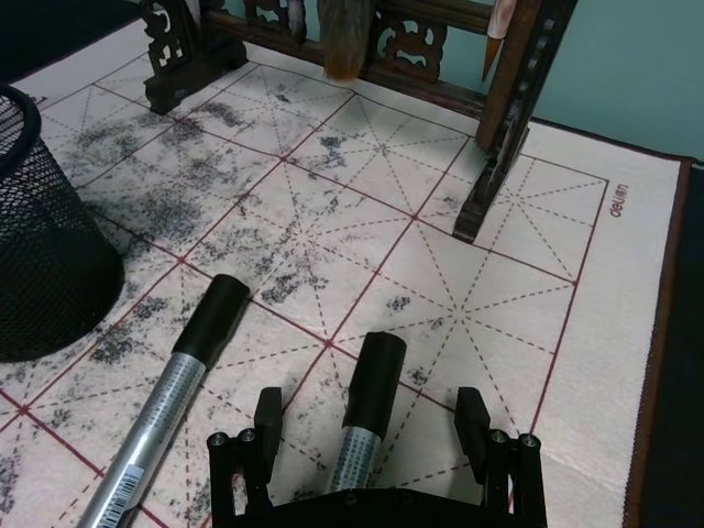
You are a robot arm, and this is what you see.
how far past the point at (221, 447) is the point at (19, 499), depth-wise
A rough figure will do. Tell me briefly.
41 mm behind.
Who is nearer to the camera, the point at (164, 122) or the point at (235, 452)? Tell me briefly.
Closer: the point at (235, 452)
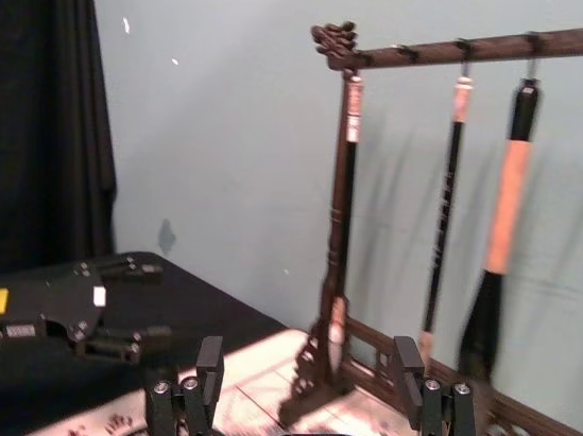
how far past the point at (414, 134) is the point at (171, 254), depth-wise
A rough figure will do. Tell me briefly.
397 mm behind.
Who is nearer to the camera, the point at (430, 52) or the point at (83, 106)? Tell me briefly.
Closer: the point at (430, 52)
